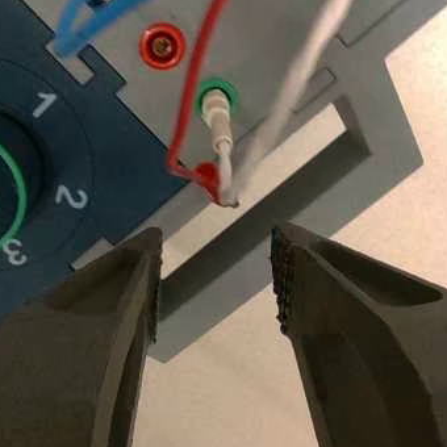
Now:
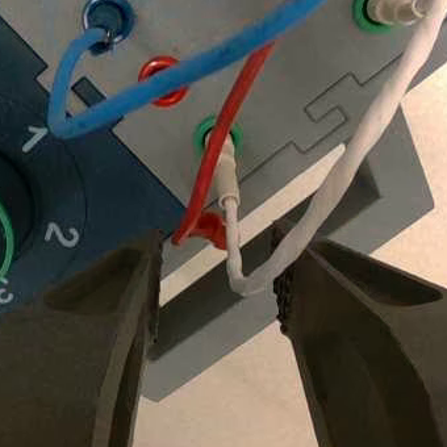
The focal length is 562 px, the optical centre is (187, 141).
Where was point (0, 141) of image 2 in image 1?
[13, 107]
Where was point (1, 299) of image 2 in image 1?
[14, 260]
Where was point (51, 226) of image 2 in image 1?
[61, 189]
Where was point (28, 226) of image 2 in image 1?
[39, 189]
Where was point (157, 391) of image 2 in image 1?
[166, 350]
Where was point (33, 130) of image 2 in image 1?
[43, 96]
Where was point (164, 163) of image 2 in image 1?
[165, 125]
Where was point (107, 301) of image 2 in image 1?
on the gripper
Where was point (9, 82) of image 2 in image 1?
[20, 51]
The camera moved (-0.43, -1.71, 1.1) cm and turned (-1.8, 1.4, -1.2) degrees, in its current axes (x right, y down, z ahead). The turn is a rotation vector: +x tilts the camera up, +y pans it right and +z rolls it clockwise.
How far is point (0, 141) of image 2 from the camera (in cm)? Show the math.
Same point in image 1: (13, 107)
Lens distortion: small
Without the rotation = (13, 107) rotated by (1.8, -1.4, 1.2) degrees = (-2, 85)
Shift in y = 85 − 141 = -56 px
Pixels from centre = 85 − 141 = -56 px
Depth = (focal length × move down − pixels from centre × move ahead) / shift = (562 × (-1.71) − (-56) × 1.1) / (-56) = (-961.02 − (-61.6)) / (-56) = -899.42 / (-56) = 16.1 cm
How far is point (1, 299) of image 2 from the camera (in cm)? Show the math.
Same point in image 1: (14, 260)
Lens distortion: small
Without the rotation = (14, 260) rotated by (1.8, -1.4, 1.2) degrees = (-2, 239)
Shift in y = 239 − 299 = -60 px
Pixels from centre = 239 − 141 = 98 px
Depth = (focal length × move down − pixels from centre × move ahead) / shift = (562 × (-1.71) − 98 × 1.1) / (-60) = (-961.02 − 107.8) / (-60) = -1068.82 / (-60) = 17.8 cm
